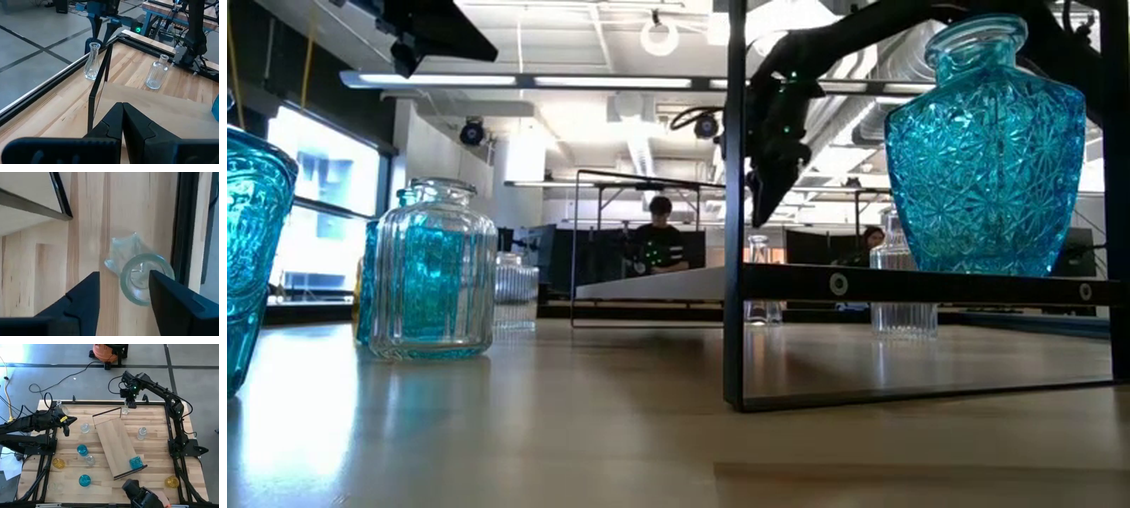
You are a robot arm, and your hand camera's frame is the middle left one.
pixel column 125, row 228 depth from viewpoint (centimeters): 24.7
pixel column 191, row 221 camera range (centimeters): 23.3
depth of pixel column 67, row 234 (centimeters): 24.8
pixel column 193, row 180 / pixel column 12, row 299 distance (centimeters): 29.2
depth of pixel column 199, row 214 (centimeters): 23.2
